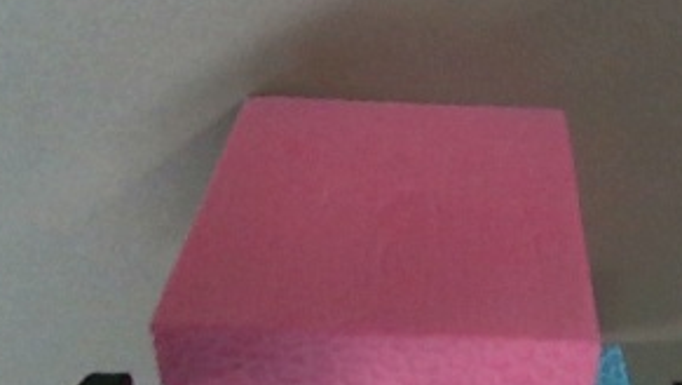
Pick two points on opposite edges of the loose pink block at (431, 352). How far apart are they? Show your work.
Real size ≈ 5.9 cm
Endpoints: (155, 344), (597, 357)
Apparent size = √((597 - 155)² + (357 - 344)²) = 442 px
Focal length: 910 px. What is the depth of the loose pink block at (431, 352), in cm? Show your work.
Distance from the camera = focal length · real size / apparent size = 910 · 5.9 / 442 = 12.1 cm
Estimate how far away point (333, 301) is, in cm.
12.4
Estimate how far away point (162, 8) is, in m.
0.160
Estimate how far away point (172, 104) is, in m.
0.170
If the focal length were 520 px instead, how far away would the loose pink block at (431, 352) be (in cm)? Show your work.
Distance from the camera = focal length · real size / apparent size = 520 · 5.9 / 442 = 6.9 cm
